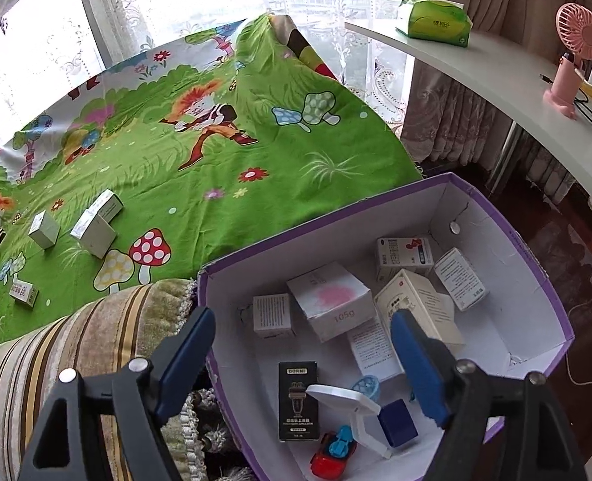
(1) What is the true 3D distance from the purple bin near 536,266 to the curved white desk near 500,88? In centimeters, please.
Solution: 23.9 centimeters
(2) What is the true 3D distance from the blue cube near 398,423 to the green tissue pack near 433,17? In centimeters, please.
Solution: 61.8 centimeters
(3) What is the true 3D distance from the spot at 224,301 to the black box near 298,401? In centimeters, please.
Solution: 12.4 centimeters
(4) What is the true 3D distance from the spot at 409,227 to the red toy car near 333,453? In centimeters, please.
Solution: 28.2 centimeters
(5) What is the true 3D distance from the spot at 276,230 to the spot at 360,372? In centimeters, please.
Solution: 17.7 centimeters
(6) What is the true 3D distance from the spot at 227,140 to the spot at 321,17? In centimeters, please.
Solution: 51.2 centimeters
